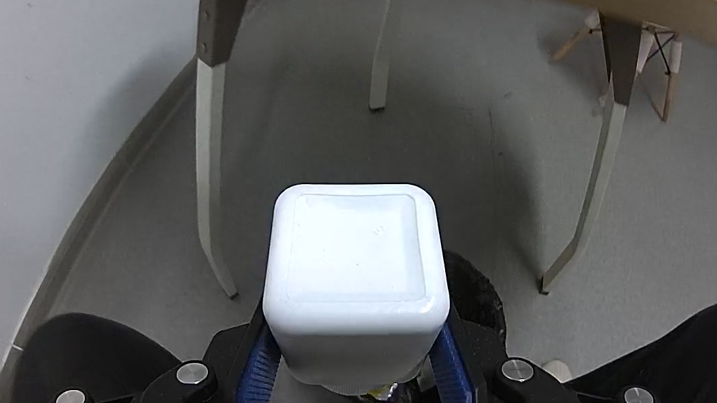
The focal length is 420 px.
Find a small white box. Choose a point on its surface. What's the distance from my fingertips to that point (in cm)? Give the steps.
Where the fingertips would meet: at (350, 304), depth ≈ 13.1 cm
Small white box: at (354, 302), depth ≈ 8.3 cm
Ahead = object depth − fingertip depth = 8.3 − 13.1 = -4.8 cm
Right of the fingertips ≈ 0.1 cm
Down from the fingertips ≈ -1.3 cm
Total distance = √(ahead² + right² + down²) = √((-4.8)² + 0.1² + (-1.3)²) = 5.0 cm
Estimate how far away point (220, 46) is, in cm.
44.5
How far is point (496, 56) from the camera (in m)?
1.416
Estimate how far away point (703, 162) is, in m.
1.135
